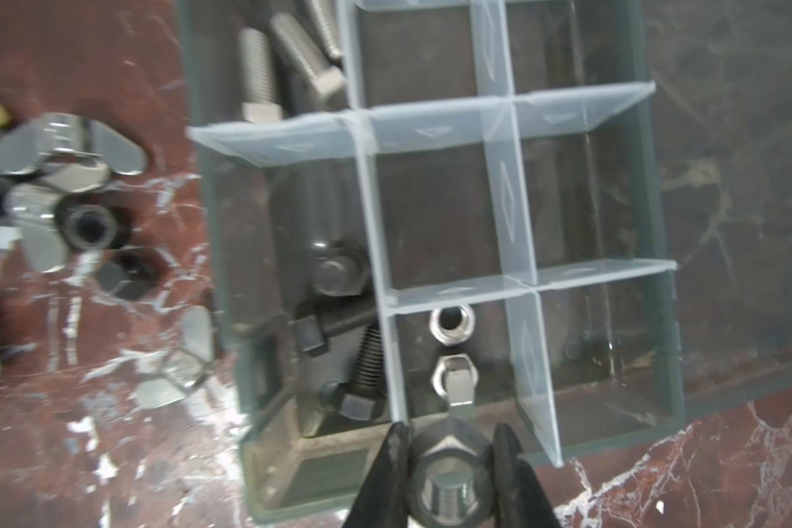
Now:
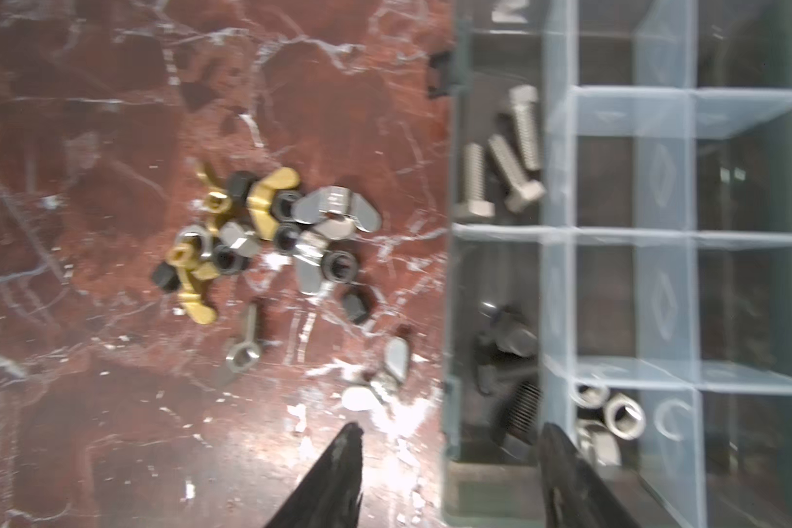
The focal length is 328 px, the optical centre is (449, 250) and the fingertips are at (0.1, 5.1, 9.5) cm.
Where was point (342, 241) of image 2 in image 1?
[95, 193]
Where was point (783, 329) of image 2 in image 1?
[641, 207]
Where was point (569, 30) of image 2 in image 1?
out of view
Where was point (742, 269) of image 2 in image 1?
[605, 151]
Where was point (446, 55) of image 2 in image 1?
out of view
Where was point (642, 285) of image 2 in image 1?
[493, 187]
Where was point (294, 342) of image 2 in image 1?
[58, 341]
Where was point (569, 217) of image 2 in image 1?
[355, 97]
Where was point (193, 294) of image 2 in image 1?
out of view
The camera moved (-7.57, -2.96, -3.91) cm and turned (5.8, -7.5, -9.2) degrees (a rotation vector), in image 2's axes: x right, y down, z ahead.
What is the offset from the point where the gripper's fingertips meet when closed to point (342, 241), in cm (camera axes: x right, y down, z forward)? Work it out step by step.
In image 1: (95, 193)
Lens distortion: small
Without the rotation = (95, 193) rotated by (-5.8, 7.5, 9.2) degrees = (191, 186)
Parallax in x = 191 - 342 = -151 px
Pixels from centre = 191 - 449 = -258 px
Depth = (focal length × move right - pixels from centre × move ahead) / parallax = (328 × (-7.57) - (-258) × (-3.91)) / (-151) = (-2482.96 - 1008.78) / (-151) = -3491.74 / (-151) = 23.1 cm
Right of the camera = (x - centre x) × depth / focal length = (342 - 449) × 23.1 / 328 = -7.5 cm
Down from the camera = (y - centre y) × depth / focal length = (241 - 250) × 23.1 / 328 = -0.6 cm
Offset = (right, down, depth) - fingertips = (-7.5, -0.6, 23.1) - (0.1, 5.1, 9.5) = (-7.6, -5.7, 13.6) cm
Between the fingers? no
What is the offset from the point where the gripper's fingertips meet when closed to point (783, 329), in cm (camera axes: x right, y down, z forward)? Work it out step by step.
In image 1: (641, 207)
Lens distortion: small
Without the rotation = (641, 207) rotated by (-5.8, 7.5, 9.2) degrees = (705, 276)
Parallax in x = 705 - 783 = -78 px
Pixels from centre = 705 - 449 = 256 px
Depth = (focal length × move right - pixels from centre × move ahead) / parallax = (328 × (-7.57) - 256 × (-3.91)) / (-78) = (-2482.96 - (-1000.96)) / (-78) = -1482 / (-78) = 19.0 cm
Right of the camera ≈ 19.4 cm
Down from the camera ≈ 4.3 cm
Offset = (right, down, depth) - fingertips = (19.4, 4.3, 19.0) - (0.1, 5.1, 9.5) = (19.3, -0.8, 9.5) cm
Between the fingers? no
